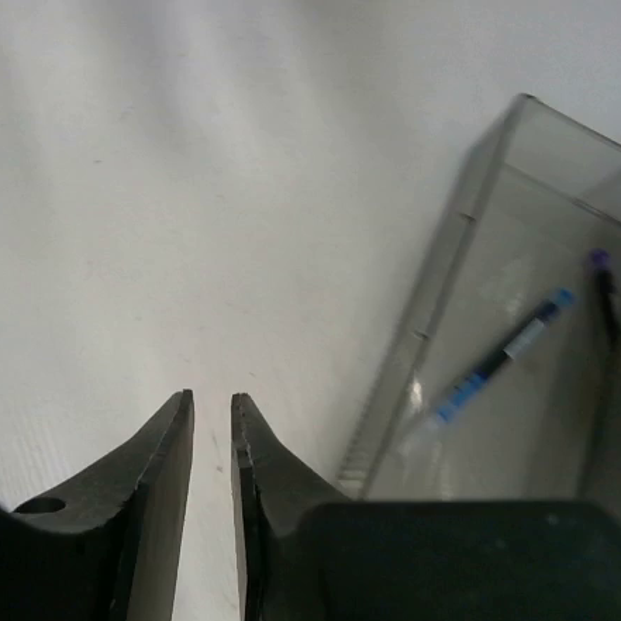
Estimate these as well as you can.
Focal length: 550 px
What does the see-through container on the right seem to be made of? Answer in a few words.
Clear plastic
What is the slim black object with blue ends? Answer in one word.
Pen
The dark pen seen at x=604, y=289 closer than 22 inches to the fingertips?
yes
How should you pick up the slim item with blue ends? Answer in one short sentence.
Grip it gently across its middle with your jaws, keeping clear of the container's walls.
